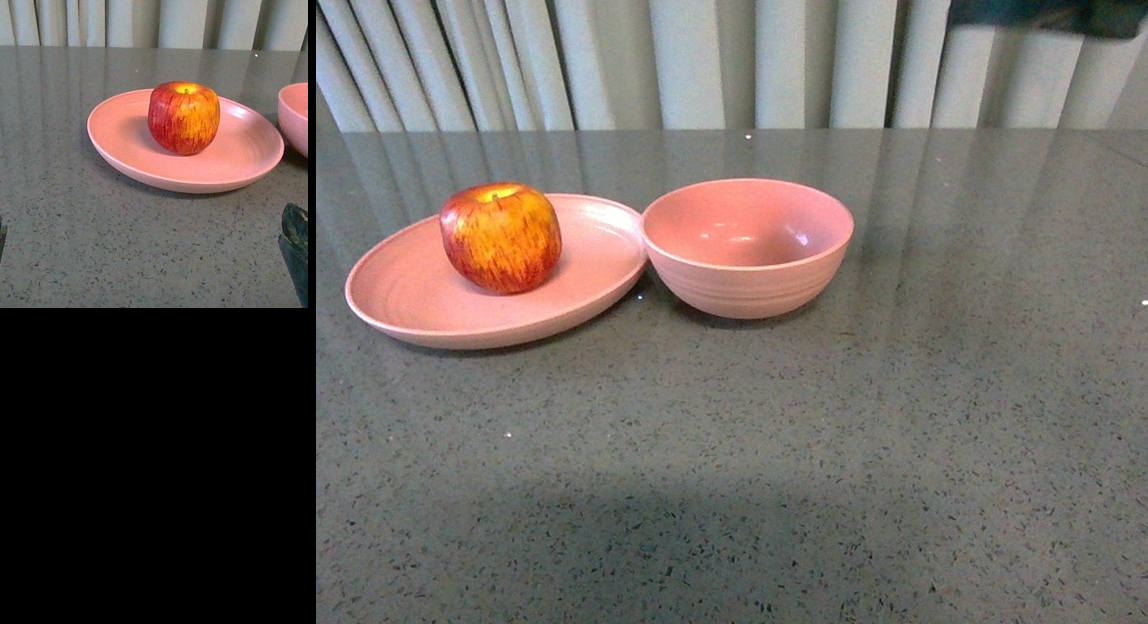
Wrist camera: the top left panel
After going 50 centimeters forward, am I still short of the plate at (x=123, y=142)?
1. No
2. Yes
1

